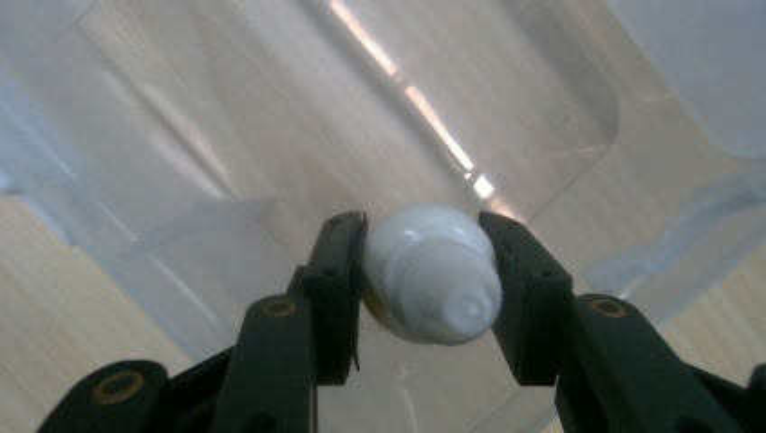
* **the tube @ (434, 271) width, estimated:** 3cm
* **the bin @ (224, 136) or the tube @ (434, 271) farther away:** the bin
